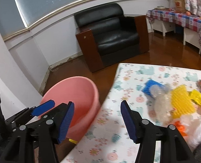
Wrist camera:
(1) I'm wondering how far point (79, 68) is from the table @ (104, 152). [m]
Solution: 1.423 meters
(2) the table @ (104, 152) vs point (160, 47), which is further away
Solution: Point (160, 47)
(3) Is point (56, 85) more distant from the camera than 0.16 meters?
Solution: Yes
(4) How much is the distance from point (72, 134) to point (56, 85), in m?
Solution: 0.212 meters
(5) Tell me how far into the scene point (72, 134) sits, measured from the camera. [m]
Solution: 0.229 meters
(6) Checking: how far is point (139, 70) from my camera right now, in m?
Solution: 0.331 meters
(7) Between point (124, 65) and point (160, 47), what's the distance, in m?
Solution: 1.346 meters
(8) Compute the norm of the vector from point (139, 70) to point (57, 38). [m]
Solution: 1.687 meters
